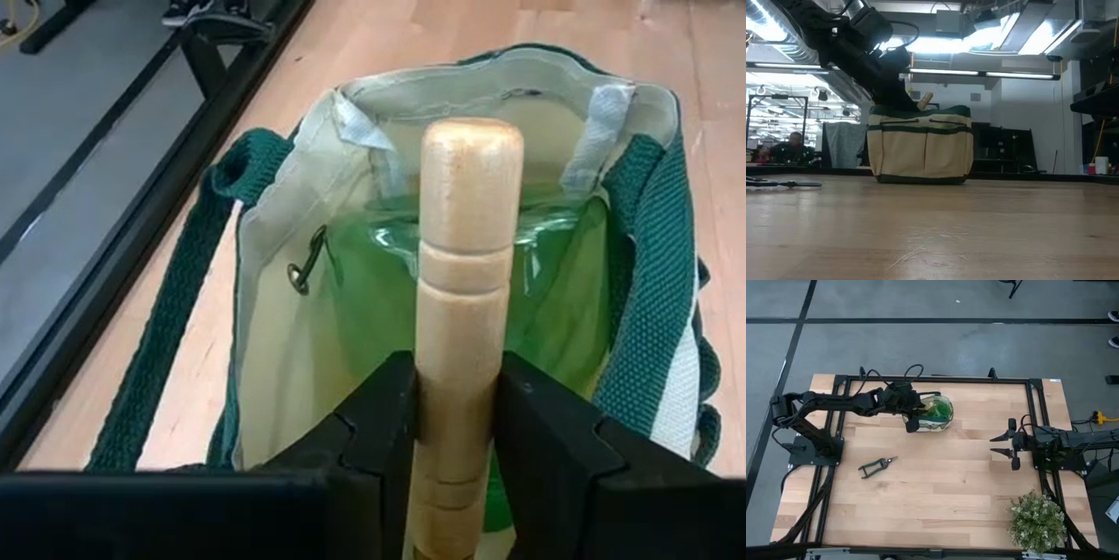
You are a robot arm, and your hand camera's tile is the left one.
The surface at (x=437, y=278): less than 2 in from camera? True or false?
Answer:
False.
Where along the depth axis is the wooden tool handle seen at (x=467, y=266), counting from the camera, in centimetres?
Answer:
About 8.4 cm from the camera.
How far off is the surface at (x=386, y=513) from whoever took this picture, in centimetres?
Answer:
Looks like 5.8 cm.
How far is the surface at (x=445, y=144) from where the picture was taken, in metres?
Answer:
0.079 m from the camera.
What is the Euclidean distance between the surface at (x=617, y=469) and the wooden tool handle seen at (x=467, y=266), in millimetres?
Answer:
Approximately 39 mm.
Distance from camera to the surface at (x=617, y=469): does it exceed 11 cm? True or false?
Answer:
False.
